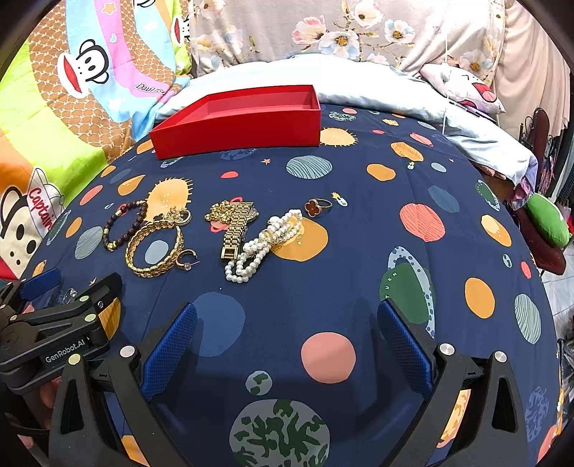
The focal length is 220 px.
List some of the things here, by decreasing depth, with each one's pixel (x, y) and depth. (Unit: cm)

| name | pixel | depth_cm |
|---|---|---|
| red box | [286, 115] | 23.3 |
| gold bangle bracelet | [172, 219] | 18.7 |
| dark beaded bracelet | [110, 246] | 16.4 |
| white pearl bracelet | [279, 230] | 15.6 |

